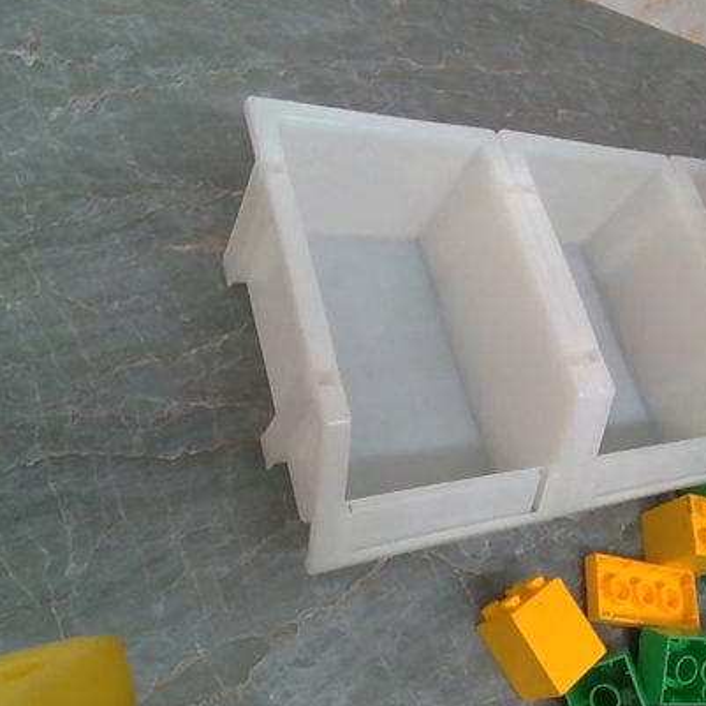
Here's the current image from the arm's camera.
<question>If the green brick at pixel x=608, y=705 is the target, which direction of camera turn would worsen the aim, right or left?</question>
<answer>left</answer>
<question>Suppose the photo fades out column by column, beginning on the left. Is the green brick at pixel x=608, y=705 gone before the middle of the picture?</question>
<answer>no</answer>
